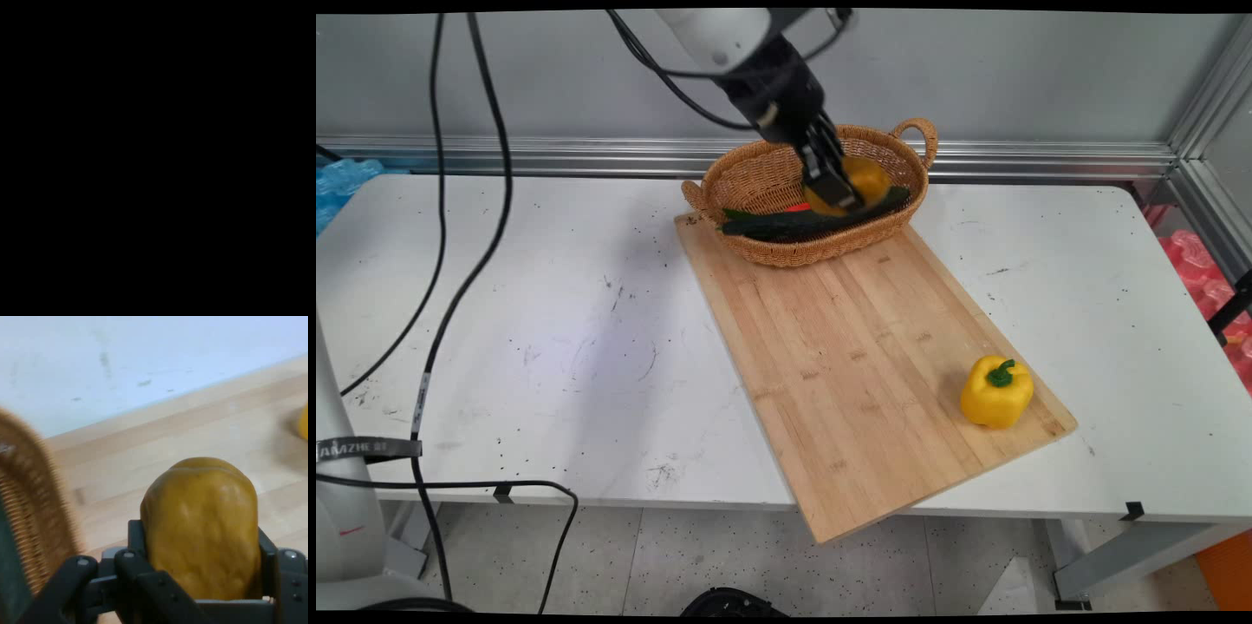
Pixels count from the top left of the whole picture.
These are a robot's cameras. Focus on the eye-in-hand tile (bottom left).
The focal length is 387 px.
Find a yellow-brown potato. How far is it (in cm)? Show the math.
Position in the image: (201, 528)
Opposite edges: (145, 532), (257, 526)
Size in pixels = √((257 - 145)² + (532 - 526)²) = 112 px
Real size ≈ 4.3 cm
Distance from the camera = focal length × real size / size in pixels = 387 × 4.3 / 112 = 14.9 cm
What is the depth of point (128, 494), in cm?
41.9
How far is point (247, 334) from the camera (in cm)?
48.2
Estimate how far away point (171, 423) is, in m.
0.446
